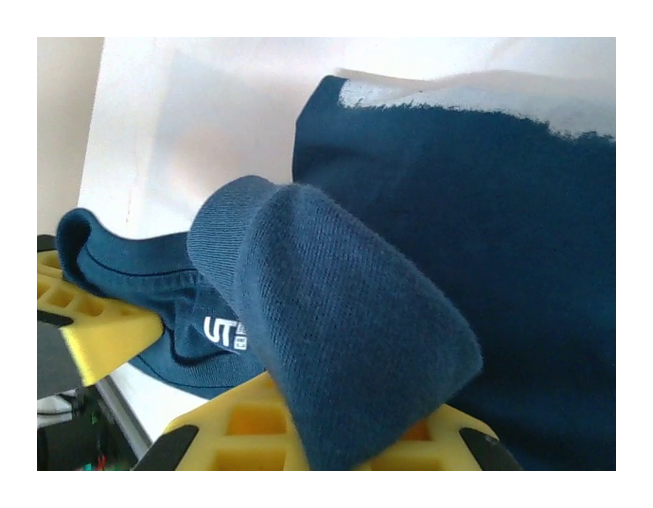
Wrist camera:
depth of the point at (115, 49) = 50.2 centimeters
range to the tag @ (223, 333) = 15.7 centimeters
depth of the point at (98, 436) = 44.5 centimeters
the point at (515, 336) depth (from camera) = 15.6 centimeters
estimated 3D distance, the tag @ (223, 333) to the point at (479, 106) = 15.9 centimeters
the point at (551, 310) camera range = 14.9 centimeters
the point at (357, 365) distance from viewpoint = 6.0 centimeters
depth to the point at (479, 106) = 18.0 centimeters
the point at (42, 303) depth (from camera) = 15.2 centimeters
